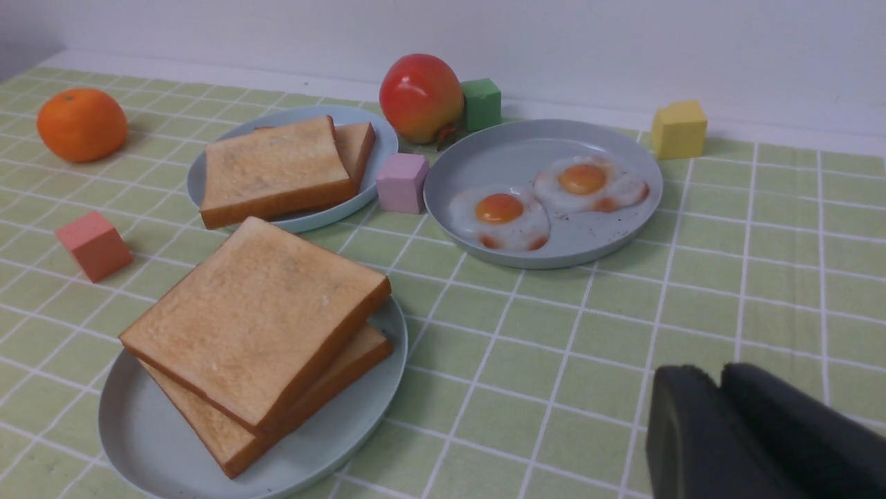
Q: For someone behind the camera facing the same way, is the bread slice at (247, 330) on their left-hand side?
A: yes
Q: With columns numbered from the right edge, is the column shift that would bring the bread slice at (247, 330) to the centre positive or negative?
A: negative
